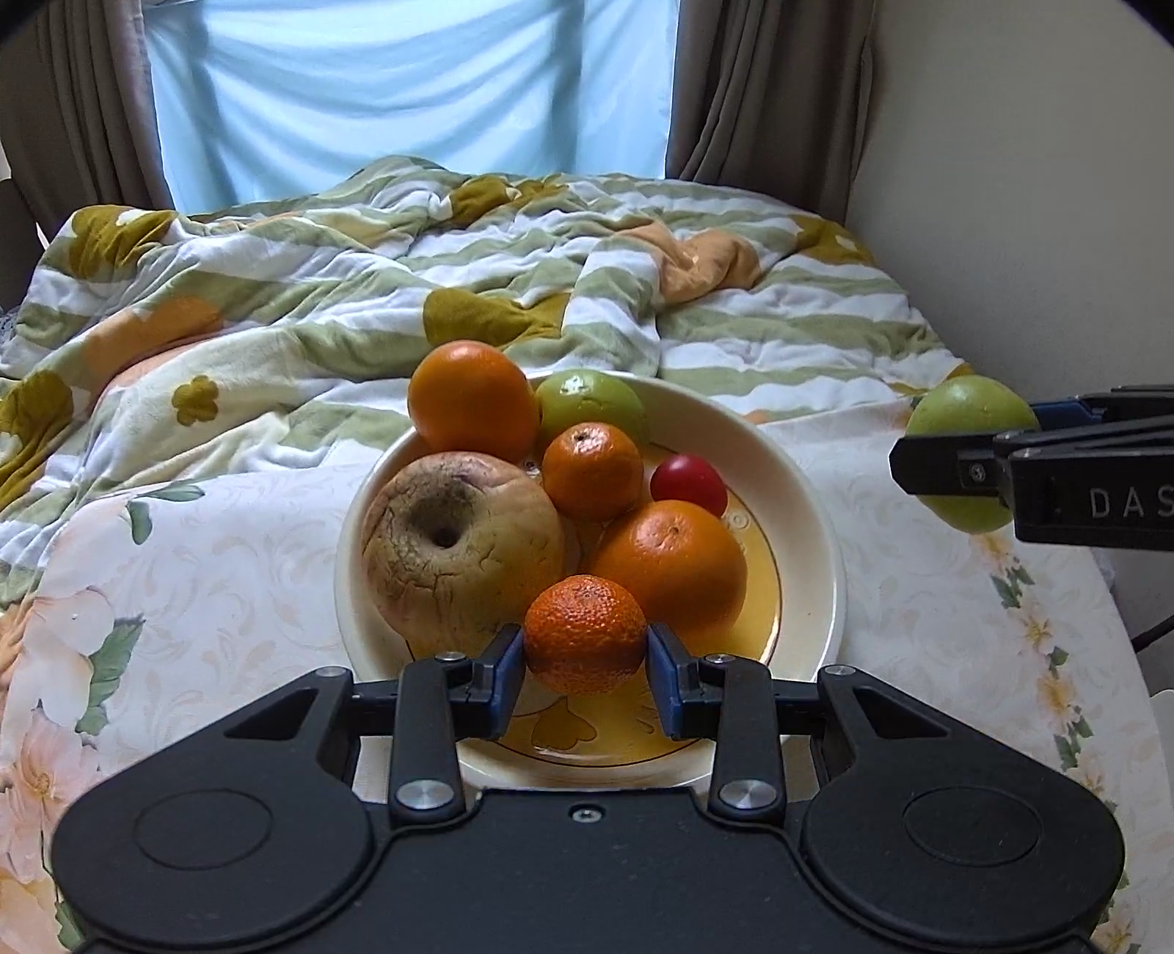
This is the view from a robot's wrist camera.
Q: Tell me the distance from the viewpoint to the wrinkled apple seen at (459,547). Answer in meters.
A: 0.164m
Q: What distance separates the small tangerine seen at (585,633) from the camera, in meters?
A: 0.132m
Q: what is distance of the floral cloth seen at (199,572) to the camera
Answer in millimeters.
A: 216mm
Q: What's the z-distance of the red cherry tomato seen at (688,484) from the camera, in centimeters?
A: 22.6cm
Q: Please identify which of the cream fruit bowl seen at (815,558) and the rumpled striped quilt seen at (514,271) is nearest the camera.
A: The cream fruit bowl
